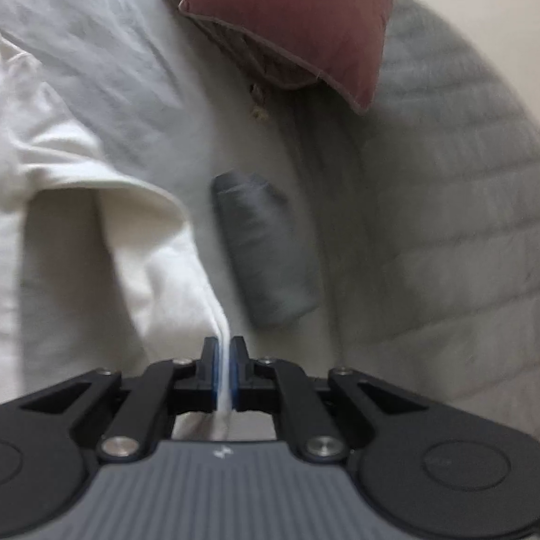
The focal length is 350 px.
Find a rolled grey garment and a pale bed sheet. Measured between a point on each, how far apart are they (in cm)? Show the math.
Rolled grey garment: at (263, 251), depth ~ 40.0 cm
Pale bed sheet: at (114, 27), depth ~ 38.0 cm
Difference in the image plane ~ 36.4 cm
Depth difference = 40.0 - 38.0 = 2.0 cm
Distance = sqrt(difference in the image plane**2 + depth difference**2) = sqrt(36.4**2 + 2.0**2) = 36.5 cm
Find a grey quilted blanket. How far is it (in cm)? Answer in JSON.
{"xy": [483, 213], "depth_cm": 54.2}
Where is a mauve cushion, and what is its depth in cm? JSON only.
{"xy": [301, 8], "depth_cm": 47.3}
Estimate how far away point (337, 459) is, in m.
0.057
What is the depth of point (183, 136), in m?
0.423
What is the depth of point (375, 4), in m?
0.487
